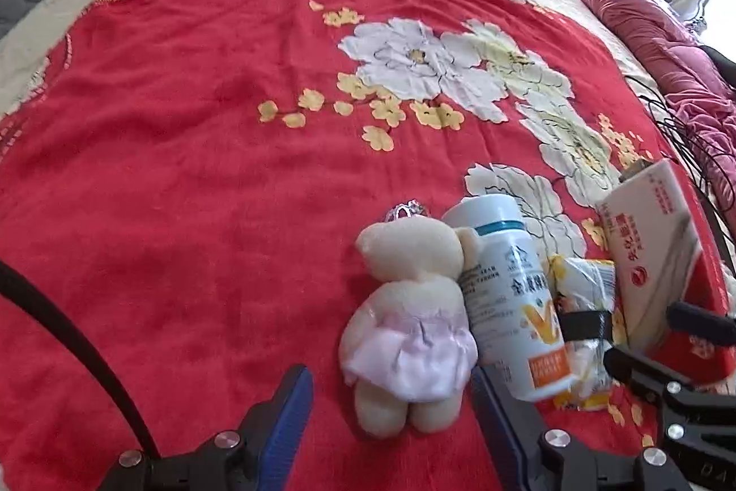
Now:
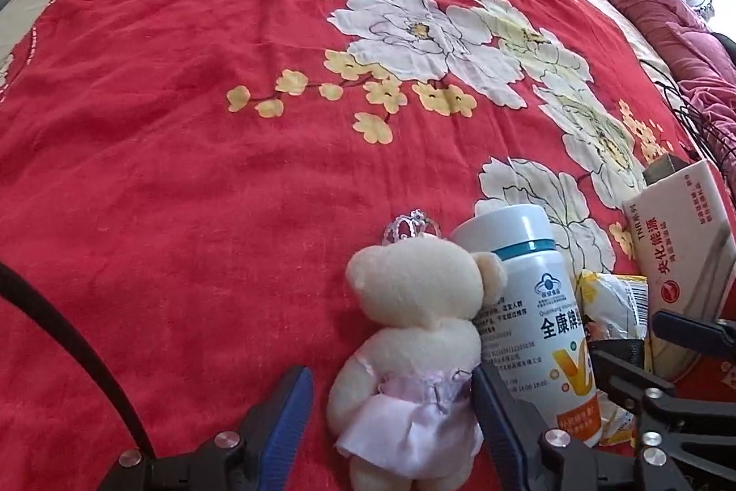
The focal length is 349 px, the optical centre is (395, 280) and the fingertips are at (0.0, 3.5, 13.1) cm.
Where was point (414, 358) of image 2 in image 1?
[406, 302]
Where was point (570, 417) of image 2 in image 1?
[540, 360]
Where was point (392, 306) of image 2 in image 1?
[390, 264]
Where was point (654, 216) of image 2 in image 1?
[622, 211]
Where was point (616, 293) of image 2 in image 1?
[583, 271]
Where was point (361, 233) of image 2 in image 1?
[369, 217]
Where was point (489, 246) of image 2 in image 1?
[469, 224]
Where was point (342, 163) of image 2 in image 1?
[353, 165]
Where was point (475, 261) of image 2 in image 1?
[456, 233]
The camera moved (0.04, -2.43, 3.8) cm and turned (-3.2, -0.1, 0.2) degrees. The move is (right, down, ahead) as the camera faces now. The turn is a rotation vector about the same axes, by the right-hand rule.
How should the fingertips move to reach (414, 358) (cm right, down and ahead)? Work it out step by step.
Match in image 1: (406, 302)
Lens distortion: small
With the camera's turn undone = (406, 302) rotated by (3.2, 0.1, -0.2) degrees = (407, 282)
Disparity in y = 282 - 358 = -76 px
Pixels from centre = 282 - 280 = 2 px
Depth = (focal length * move down - pixels from centre * move ahead) / disparity = (349 * (-2.43) - 2 * 3.8) / (-76) = (-848.07 - 7.6) / (-76) = -855.67 / (-76) = 11.3 cm
Right of the camera = (x - centre x) * depth / focal length = (414 - 395) * 11.3 / 349 = 0.6 cm
Down from the camera = (y - centre y) * depth / focal length = (358 - 280) * 11.3 / 349 = 2.5 cm
From the fingertips = (right, down, depth) - fingertips = (0.6, 2.5, 11.3) - (0.0, 3.5, 13.1) = (0.6, -1.0, -1.8) cm
If I closed now, would that point be between the fingertips? maybe
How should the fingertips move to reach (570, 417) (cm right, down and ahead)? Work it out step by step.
Match in image 1: (540, 360)
Lens distortion: too large to triangulate
Depth ≈ 11.7 cm
Right of the camera ≈ 6.9 cm
Down from the camera ≈ 5.4 cm
From the fingertips = (right, down, depth) - fingertips = (6.9, 5.4, 11.7) - (0.0, 3.5, 13.1) = (6.9, 1.9, -1.4) cm
If I closed now, would that point be between the fingertips? no
